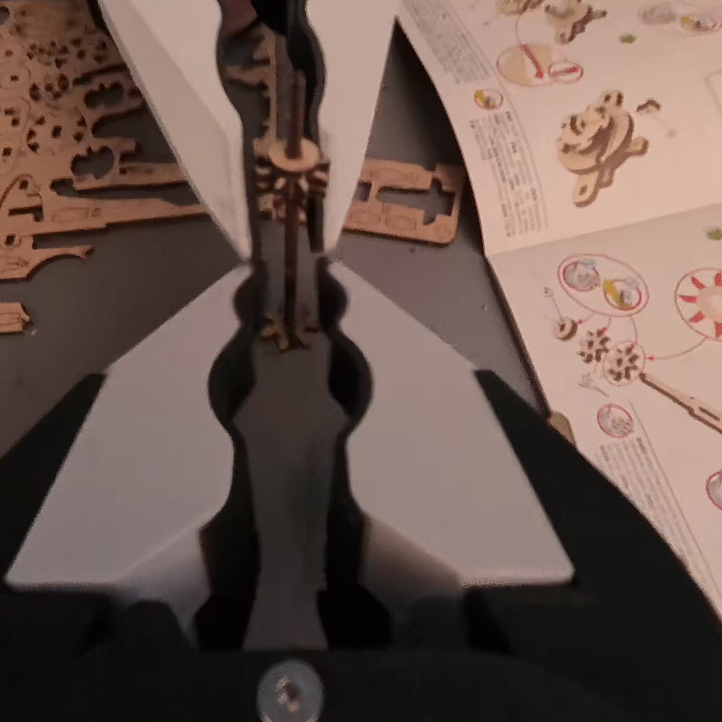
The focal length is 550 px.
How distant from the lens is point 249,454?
0.16m

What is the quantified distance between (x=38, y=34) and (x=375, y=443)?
0.24 meters

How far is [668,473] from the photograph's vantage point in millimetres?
154

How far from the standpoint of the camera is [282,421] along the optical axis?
15.9 centimetres

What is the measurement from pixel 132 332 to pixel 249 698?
137mm

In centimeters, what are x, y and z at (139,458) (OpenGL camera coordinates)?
(-3.2, -1.4, -7.7)

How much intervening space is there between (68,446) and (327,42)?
0.305ft

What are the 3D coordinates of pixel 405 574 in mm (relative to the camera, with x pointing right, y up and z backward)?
(5, -26, -71)

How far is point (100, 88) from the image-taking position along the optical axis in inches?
7.93

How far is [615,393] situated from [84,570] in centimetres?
13.9

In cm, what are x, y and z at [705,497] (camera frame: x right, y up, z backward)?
(8.3, -3.3, -15.1)

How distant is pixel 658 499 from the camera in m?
0.15

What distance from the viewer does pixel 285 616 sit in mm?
143

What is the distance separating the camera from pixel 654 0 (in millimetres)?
195

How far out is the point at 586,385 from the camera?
6.33 inches

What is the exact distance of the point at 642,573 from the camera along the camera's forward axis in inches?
2.79
